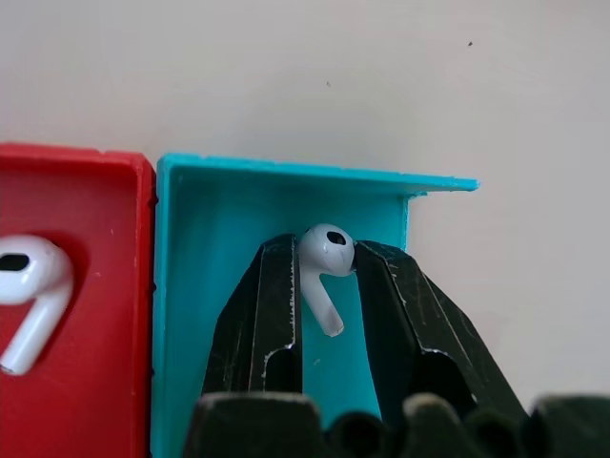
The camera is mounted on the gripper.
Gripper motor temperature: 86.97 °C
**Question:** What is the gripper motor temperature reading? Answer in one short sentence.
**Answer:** The gripper motor temperature is 86.97 °C.

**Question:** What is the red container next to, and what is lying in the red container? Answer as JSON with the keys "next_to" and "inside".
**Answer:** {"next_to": "blue container", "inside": "white earbud"}

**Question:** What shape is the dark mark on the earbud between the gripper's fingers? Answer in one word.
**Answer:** Oval

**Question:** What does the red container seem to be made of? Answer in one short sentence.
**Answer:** It seems to be made of plastic.

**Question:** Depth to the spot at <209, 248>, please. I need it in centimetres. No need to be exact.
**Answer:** about 10 cm

